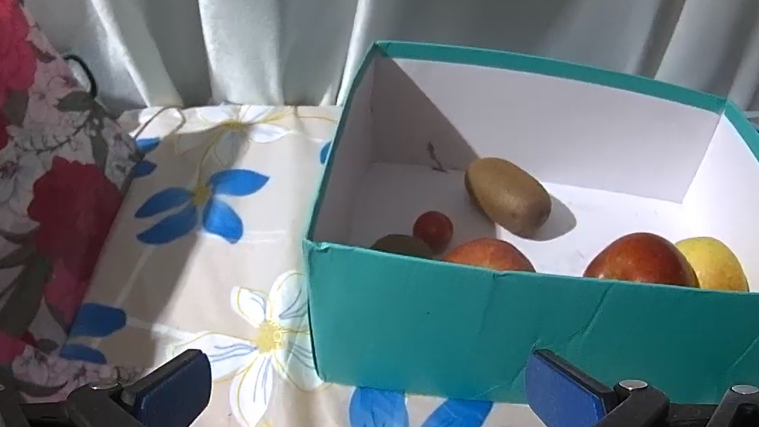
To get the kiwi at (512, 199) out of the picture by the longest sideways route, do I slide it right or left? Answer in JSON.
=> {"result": "left"}
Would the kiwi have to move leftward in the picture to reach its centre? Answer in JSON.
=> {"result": "yes"}
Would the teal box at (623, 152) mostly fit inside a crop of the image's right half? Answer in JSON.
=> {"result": "yes"}
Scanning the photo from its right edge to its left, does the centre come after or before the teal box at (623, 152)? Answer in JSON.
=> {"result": "after"}
